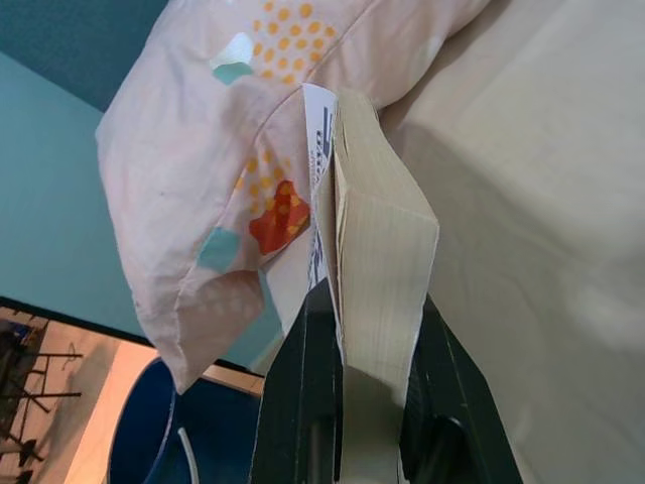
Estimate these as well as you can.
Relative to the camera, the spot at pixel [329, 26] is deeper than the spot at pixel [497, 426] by 7.5 in.
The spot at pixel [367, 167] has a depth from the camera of 3.0 in.
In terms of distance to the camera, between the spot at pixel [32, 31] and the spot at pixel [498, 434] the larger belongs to the spot at pixel [32, 31].
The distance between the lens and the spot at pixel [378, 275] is 2.6 in.
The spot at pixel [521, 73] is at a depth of 9.9 in.
